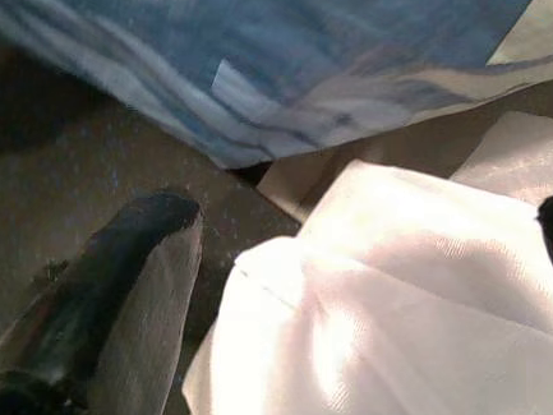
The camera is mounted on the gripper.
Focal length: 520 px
The depth of pixel x=167, y=291 is 8 cm.
The camera is separated from pixel x=376, y=1 by 16 cm.
Measured in 3D, the distance from pixel x=179, y=64 to pixel x=445, y=105 is 14 cm.
Between pixel x=376, y=1 and pixel x=534, y=73, the distance is 7 cm.
Subtracting the depth of pixel x=534, y=73 from that of pixel x=445, y=105 gives 6 cm.
Pixel x=308, y=17 appears at a camera distance of 18 cm.
From the viewpoint of this photo, pixel x=279, y=59 is 22 cm away.
The direct distance between pixel x=167, y=291 and pixel x=308, y=17 works out to 13 cm.
